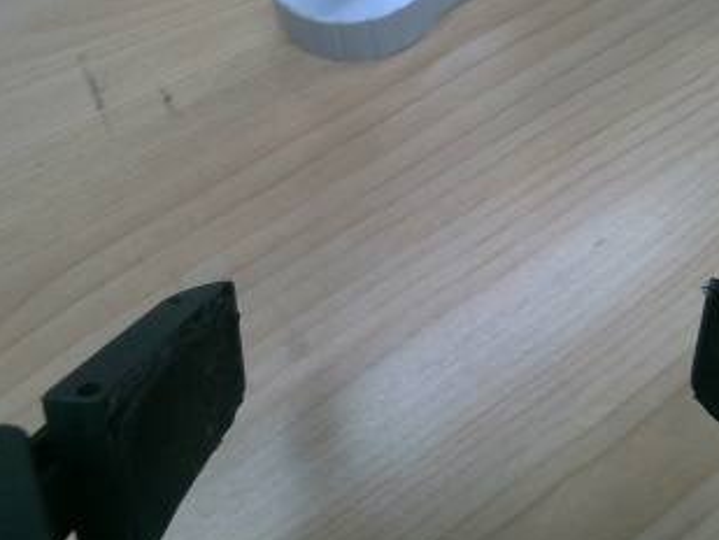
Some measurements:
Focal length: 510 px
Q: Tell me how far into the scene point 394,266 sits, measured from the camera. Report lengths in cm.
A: 13.9 cm
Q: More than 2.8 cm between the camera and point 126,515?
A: yes
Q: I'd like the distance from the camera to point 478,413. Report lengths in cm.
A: 12.0 cm
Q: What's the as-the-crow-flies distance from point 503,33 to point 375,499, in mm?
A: 151 mm
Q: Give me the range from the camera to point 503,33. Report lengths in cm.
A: 16.9 cm
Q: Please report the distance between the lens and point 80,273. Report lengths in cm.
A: 15.4 cm
